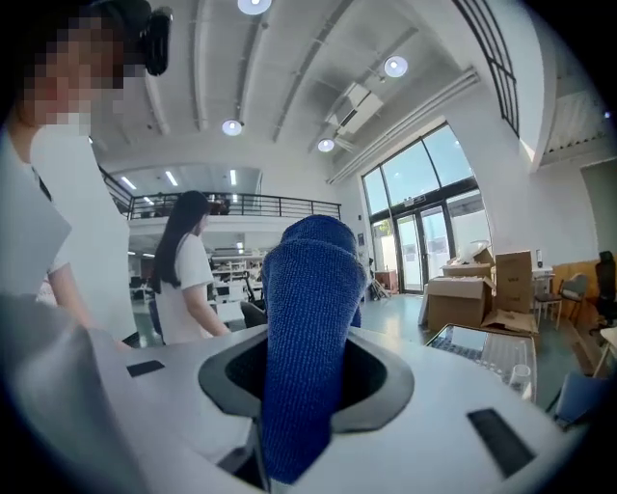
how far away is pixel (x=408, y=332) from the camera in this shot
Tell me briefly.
Somewhere near 1.91 m.
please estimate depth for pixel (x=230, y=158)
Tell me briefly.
Around 4.84 m.
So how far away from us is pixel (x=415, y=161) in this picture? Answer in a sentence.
The camera is 3.39 m from pixel (x=415, y=161).
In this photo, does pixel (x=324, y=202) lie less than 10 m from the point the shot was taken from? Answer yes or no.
Yes.
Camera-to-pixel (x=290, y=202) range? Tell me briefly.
Estimated at 5.41 m.
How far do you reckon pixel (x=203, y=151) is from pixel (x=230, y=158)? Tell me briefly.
Straight line: 1.16 m.
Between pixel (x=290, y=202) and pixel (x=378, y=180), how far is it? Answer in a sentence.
The distance is about 3.40 m.
